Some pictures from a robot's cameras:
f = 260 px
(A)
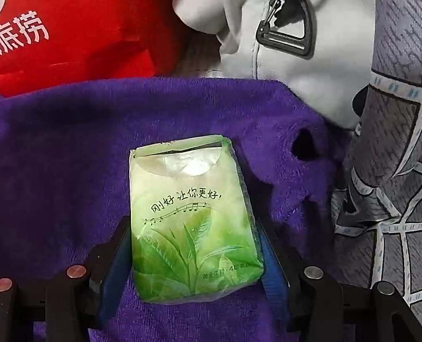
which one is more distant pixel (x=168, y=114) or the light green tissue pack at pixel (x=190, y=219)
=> Pixel (x=168, y=114).
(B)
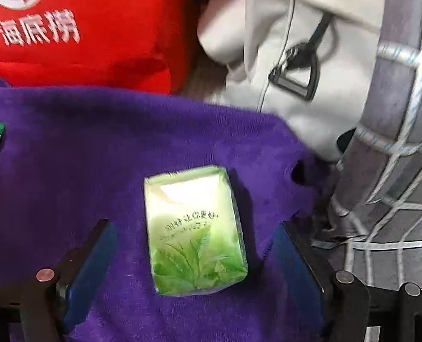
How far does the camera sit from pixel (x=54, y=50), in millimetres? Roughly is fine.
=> 163 millimeters.
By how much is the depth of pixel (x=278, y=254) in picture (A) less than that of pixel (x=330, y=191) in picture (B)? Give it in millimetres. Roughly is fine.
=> 60 millimeters.
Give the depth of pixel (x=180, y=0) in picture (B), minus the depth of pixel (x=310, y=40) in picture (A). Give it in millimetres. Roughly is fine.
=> 36 millimeters.
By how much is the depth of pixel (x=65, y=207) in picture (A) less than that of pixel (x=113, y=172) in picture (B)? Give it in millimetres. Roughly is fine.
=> 25 millimeters.
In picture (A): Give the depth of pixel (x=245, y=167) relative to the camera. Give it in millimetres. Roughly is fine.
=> 134 millimeters.
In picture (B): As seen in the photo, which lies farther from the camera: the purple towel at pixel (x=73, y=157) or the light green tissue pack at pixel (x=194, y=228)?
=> The purple towel.
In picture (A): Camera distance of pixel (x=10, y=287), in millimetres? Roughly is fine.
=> 57 millimeters.
